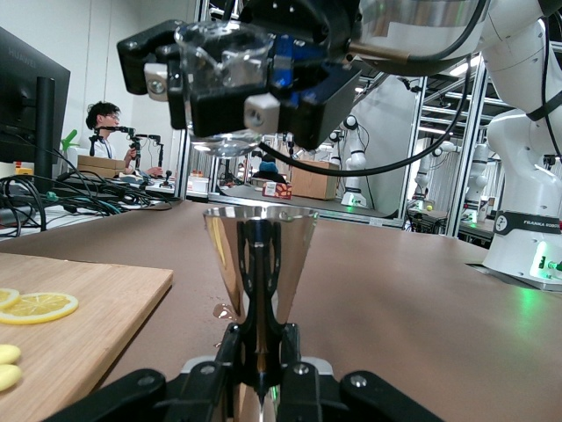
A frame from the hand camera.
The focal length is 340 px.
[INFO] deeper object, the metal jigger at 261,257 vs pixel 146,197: Pixel 146,197.
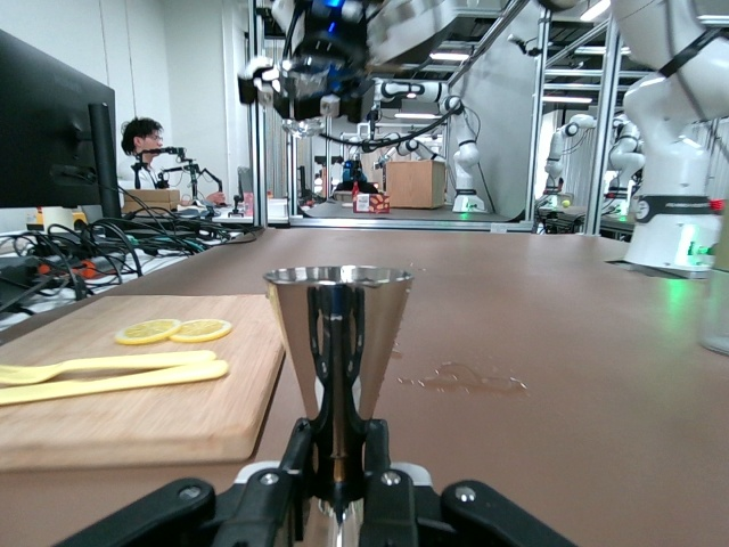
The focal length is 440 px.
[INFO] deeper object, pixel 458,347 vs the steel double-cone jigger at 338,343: Pixel 458,347.
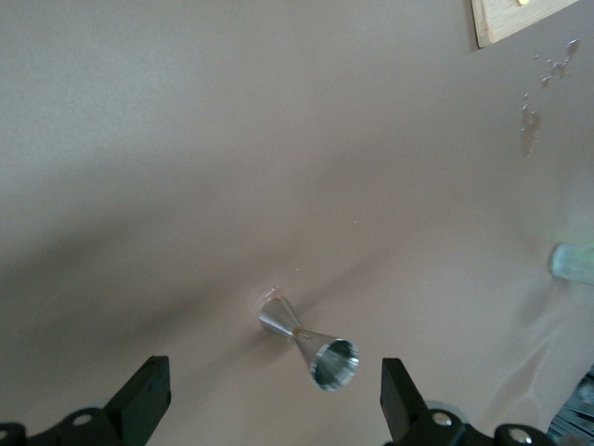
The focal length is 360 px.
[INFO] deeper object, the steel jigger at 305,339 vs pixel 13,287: The steel jigger at 305,339.
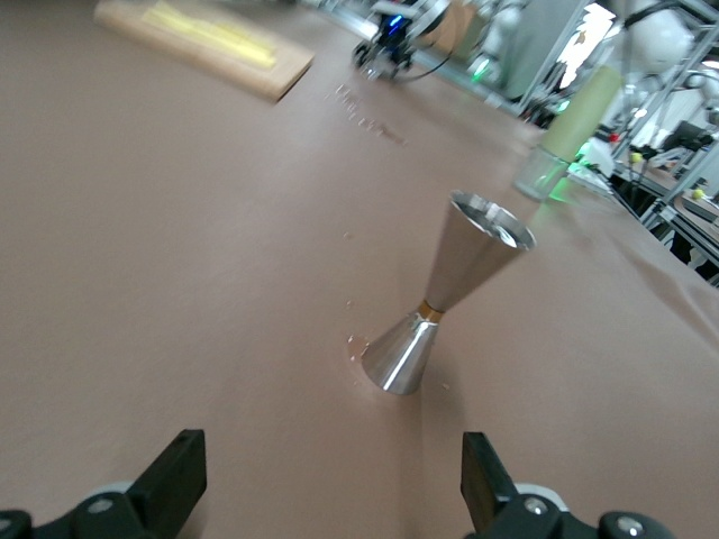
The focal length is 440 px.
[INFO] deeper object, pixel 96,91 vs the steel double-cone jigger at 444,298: Pixel 96,91.
